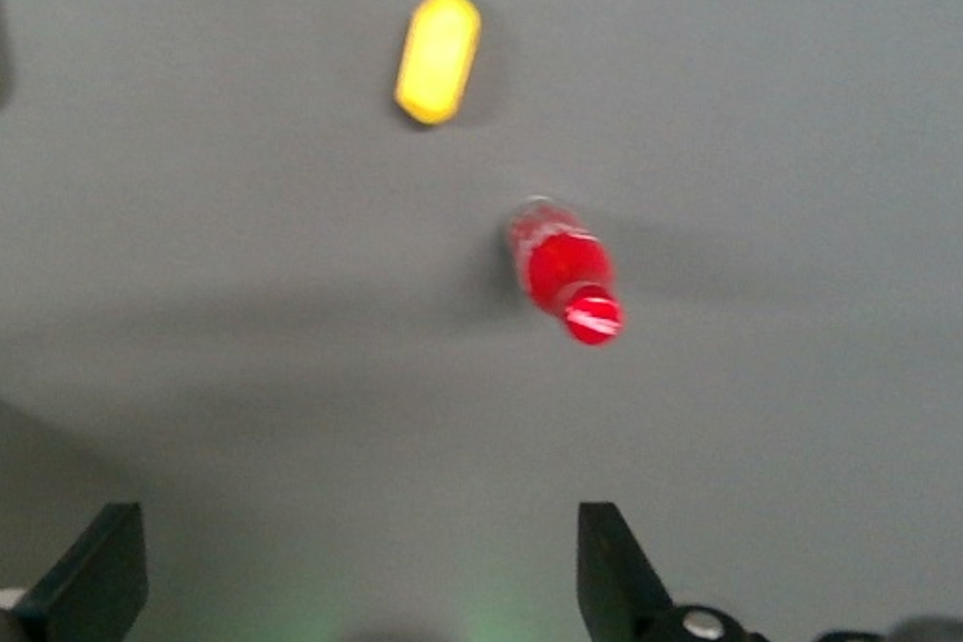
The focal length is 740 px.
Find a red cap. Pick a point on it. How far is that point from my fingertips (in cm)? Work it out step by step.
Where the fingertips would meet: at (352, 517), depth ≈ 15.5 cm
Red cap: at (591, 316), depth ≈ 35.8 cm
Ahead = object depth - fingertip depth = 35.8 - 15.5 = 20.3 cm
Right of the fingertips ≈ 10.3 cm
Down from the fingertips ≈ -2.8 cm
Total distance = sqrt(ahead^2 + right^2 + down^2) = sqrt(20.3^2 + 10.3^2 + (-2.8)^2) = 22.9 cm
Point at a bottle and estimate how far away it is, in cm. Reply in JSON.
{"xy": [562, 264], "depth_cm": 40.1}
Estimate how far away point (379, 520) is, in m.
0.608
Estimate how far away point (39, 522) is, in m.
0.614
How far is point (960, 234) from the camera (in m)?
0.530
